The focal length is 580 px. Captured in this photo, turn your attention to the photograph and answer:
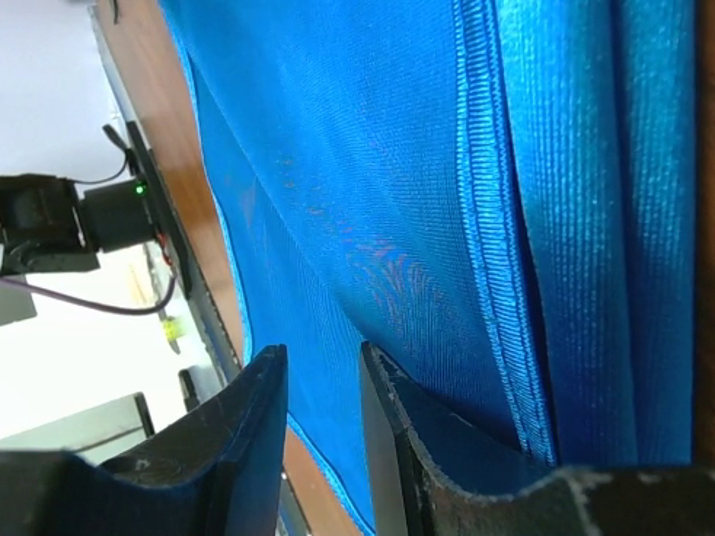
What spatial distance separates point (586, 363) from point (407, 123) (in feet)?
0.168

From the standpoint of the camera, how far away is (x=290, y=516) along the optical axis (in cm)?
38.2

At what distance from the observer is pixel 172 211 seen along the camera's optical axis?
50.0cm

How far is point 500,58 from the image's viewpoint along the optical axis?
0.069 m

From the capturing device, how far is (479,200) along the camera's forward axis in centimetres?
7.7

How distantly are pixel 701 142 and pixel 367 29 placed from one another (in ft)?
0.208

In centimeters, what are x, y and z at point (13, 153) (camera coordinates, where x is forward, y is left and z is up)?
(76.2, 47.2, 15.7)

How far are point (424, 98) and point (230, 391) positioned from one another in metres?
0.062

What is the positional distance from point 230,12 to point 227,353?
0.309 metres

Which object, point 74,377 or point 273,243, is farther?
point 74,377

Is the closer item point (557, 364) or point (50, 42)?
point (557, 364)

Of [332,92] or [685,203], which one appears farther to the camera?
[332,92]

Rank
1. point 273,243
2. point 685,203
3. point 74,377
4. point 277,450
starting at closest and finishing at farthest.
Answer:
point 685,203 < point 277,450 < point 273,243 < point 74,377

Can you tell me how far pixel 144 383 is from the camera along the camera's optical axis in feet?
8.031

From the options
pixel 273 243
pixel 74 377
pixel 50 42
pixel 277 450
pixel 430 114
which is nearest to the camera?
pixel 430 114

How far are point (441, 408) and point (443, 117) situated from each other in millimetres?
48

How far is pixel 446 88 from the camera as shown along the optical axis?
0.286 ft

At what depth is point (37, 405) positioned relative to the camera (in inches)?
90.32

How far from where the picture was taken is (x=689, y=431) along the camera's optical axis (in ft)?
0.219

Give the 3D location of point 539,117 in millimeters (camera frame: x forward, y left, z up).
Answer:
(64, -20, 16)

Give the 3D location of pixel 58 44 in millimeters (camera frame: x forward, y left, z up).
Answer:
(683, 364, 273)

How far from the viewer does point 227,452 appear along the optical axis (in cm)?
7.7
